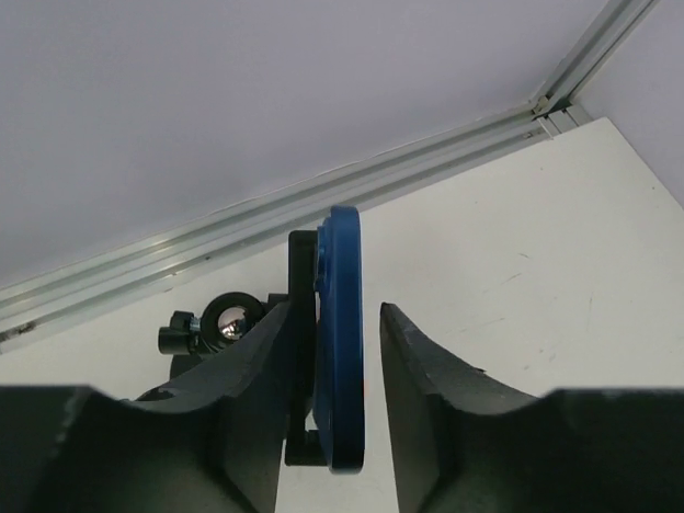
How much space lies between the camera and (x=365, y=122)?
42.0 cm

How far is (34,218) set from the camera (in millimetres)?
323

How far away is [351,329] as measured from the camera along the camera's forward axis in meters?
0.10

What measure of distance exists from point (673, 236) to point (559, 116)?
0.607ft

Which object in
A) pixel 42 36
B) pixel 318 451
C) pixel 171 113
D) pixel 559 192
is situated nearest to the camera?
pixel 318 451

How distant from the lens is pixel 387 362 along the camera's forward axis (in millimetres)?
127

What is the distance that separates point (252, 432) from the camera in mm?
83

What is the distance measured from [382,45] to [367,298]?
205 millimetres

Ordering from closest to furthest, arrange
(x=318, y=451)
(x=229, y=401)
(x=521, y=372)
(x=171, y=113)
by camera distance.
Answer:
(x=229, y=401), (x=318, y=451), (x=171, y=113), (x=521, y=372)

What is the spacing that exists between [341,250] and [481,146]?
427 mm

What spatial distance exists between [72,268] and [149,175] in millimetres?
122

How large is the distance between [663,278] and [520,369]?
19.2cm

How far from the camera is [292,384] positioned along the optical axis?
0.14 meters

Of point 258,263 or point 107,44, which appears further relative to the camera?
point 258,263

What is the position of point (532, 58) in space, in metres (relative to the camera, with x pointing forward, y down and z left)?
(0.460, -0.212, -0.204)

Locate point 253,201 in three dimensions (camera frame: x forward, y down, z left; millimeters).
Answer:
(439, -56, 90)

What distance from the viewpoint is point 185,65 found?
0.884 feet

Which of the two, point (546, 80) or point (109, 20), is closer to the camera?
point (109, 20)

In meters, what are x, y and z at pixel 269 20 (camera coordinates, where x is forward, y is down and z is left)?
(0.269, -0.147, 0.046)

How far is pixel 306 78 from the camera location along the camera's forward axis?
330 millimetres

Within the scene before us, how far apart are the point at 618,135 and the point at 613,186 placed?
3.04 inches

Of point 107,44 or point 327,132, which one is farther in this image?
point 327,132

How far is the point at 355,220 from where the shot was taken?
0.368ft
